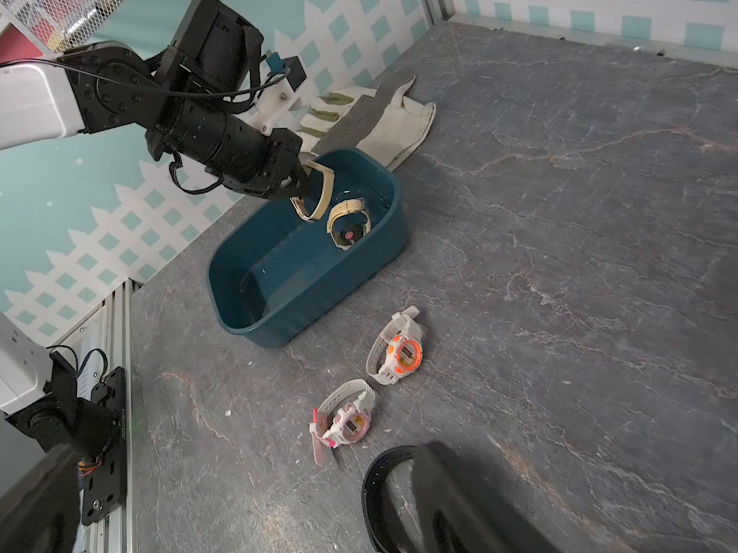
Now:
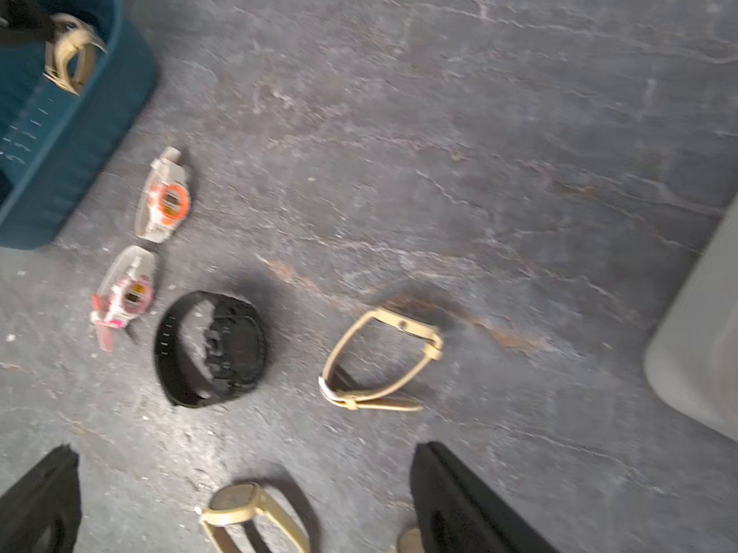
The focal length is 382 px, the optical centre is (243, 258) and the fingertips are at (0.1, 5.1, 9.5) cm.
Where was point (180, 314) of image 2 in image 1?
[394, 461]
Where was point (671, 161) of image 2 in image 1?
out of view
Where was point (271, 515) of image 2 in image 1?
out of view
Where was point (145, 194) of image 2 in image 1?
[381, 339]
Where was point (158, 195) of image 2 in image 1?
[397, 344]
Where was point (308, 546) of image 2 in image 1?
out of view
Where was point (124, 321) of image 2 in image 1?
[336, 443]
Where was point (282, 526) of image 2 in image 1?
out of view
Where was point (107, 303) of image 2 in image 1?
[328, 422]
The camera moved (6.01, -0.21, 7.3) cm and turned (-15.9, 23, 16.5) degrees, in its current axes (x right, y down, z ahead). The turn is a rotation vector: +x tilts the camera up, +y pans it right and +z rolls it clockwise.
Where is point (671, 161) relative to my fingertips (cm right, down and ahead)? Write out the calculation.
In image 1: out of view, so can't triangulate
Estimated depth ≈ 20.2 cm
Right of the camera ≈ 22.8 cm
Down from the camera ≈ -4.8 cm
Offset = (right, down, depth) − fingertips = (22.8, -4.8, 20.2) − (0.1, 5.1, 9.5) = (22.7, -9.9, 10.7) cm
Between the fingers? no
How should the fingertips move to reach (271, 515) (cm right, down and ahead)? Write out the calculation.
In image 1: out of view, so can't triangulate
Estimated depth ≈ 22.5 cm
Right of the camera ≈ 1.7 cm
Down from the camera ≈ 14.2 cm
Offset = (right, down, depth) − fingertips = (1.7, 14.2, 22.5) − (0.1, 5.1, 9.5) = (1.6, 9.1, 13.0) cm
Between the fingers? no
